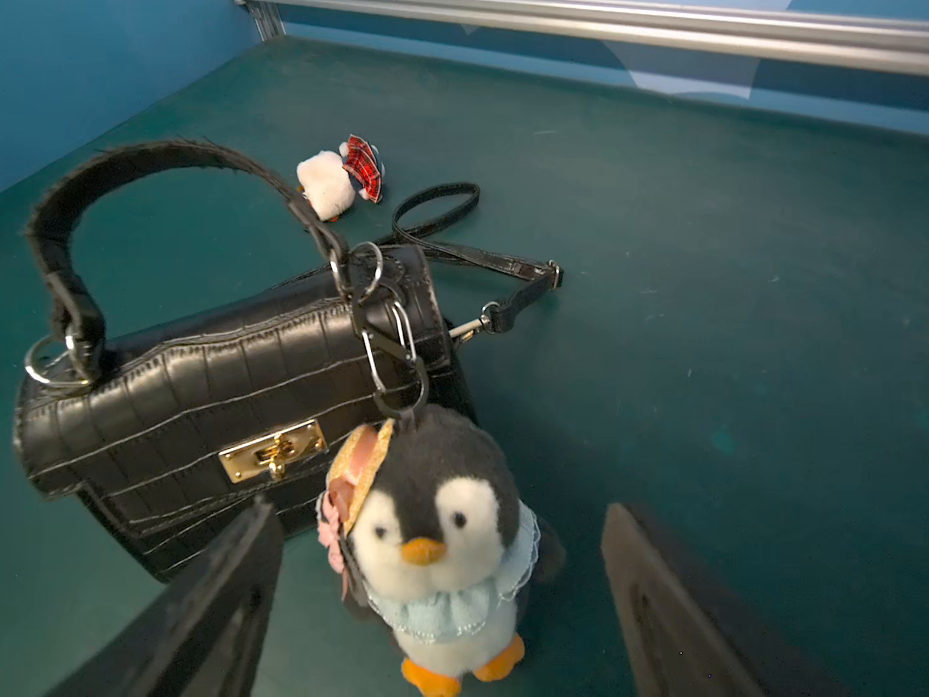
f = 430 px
Measured from the gripper's fingertips, the farther of the red-capped penguin located at [327, 180] and the silver carabiner located at [392, 355] is the red-capped penguin.
If the robot picked up the silver carabiner located at [392, 355], it would carry it to the top handle located at [138, 161] by moving it to the left in the frame.
The straw-hatted penguin located at [441, 555] lies, in relation to the bag located at [193, 409], on the right side of it in the image.
the depth move for the bag located at [193, 409] to reach the red-capped penguin located at [327, 180], relative to the camera, is farther
Vertical direction in the photo, the red-capped penguin located at [327, 180] to the straw-hatted penguin located at [441, 555]: down.
Sliding the silver carabiner located at [392, 355] over to the top handle located at [138, 161] would move it in the image in this vertical direction: up.
Along the camera's depth axis, the red-capped penguin located at [327, 180] relative to the straw-hatted penguin located at [441, 555] is farther.
